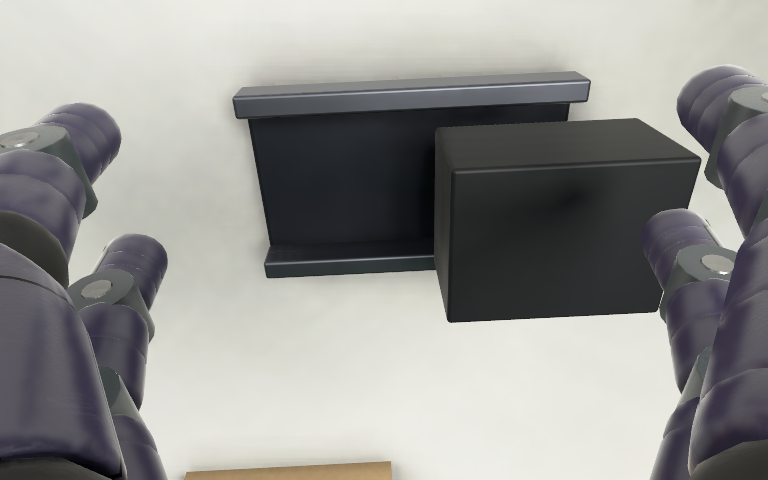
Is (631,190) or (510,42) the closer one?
(631,190)

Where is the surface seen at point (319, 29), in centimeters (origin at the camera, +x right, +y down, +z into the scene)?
(-3.4, -11.1, 26.3)

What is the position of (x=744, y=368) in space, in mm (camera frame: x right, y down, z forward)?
(39, 14, 54)

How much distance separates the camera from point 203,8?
0.257 meters

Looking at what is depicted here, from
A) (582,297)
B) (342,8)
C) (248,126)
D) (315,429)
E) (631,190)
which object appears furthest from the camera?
(315,429)

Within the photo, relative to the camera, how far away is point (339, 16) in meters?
0.260

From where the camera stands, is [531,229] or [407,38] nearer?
[531,229]

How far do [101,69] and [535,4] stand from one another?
0.233m

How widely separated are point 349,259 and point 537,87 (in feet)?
0.457

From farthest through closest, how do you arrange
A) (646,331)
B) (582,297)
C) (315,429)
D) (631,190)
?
(315,429) > (646,331) > (582,297) > (631,190)

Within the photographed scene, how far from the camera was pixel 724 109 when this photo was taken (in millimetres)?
114

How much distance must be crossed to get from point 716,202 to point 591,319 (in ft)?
0.369

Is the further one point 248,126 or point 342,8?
point 248,126

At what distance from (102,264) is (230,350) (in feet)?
0.771

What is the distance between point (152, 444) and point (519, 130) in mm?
195

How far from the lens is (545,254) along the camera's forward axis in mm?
218

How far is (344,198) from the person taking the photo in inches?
11.87

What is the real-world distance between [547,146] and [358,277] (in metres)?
0.168

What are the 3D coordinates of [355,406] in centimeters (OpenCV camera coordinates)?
(-2.3, 13.5, 40.6)

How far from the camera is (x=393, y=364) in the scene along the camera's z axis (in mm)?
384

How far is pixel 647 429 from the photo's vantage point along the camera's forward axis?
43.0 centimetres

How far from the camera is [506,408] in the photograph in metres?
0.412

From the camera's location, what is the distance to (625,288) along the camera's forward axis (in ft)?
0.749
